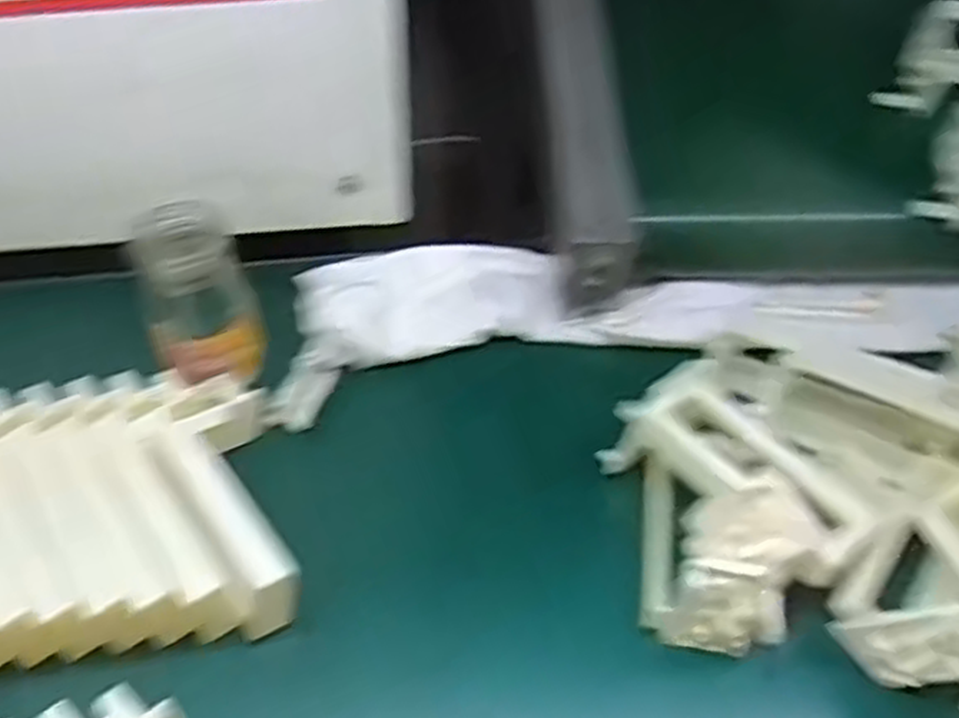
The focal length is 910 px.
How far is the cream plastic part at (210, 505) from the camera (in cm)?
50.9
